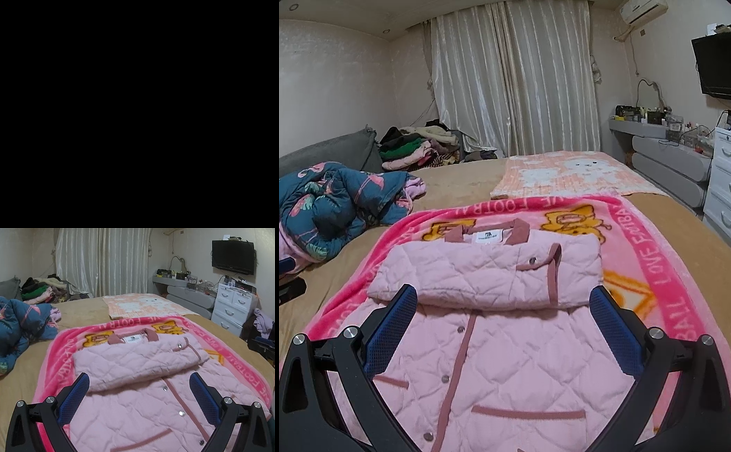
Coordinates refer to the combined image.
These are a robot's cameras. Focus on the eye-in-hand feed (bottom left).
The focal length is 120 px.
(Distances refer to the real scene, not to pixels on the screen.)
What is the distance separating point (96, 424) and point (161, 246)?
346.9cm

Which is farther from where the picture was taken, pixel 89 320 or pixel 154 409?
pixel 89 320

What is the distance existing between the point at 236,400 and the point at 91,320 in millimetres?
976

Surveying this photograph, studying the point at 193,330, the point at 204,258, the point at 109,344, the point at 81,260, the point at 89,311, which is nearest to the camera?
the point at 109,344

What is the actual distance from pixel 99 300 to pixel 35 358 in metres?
1.14

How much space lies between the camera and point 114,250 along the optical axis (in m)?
2.15

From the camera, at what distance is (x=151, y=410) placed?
279 mm

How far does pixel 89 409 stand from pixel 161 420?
188mm

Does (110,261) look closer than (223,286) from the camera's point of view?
No

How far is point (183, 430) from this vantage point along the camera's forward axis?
217 millimetres

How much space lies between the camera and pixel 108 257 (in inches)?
85.67

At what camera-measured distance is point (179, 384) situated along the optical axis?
352mm

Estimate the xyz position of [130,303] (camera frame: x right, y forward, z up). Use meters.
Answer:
(-0.073, 1.314, 0.408)

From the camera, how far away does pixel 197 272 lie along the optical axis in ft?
6.39

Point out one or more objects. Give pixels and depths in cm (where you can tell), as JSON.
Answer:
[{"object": "tan bed", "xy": [24, 379]}, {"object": "bright pink cartoon blanket", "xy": [57, 369], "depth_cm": 42.3}, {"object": "pink quilted jacket", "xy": [138, 409], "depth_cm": 28.2}]

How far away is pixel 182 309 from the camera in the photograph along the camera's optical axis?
45.25 inches

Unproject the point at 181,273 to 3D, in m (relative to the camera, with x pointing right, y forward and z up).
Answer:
(0.950, 2.244, 1.437)

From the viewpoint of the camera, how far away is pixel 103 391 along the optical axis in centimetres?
33.2
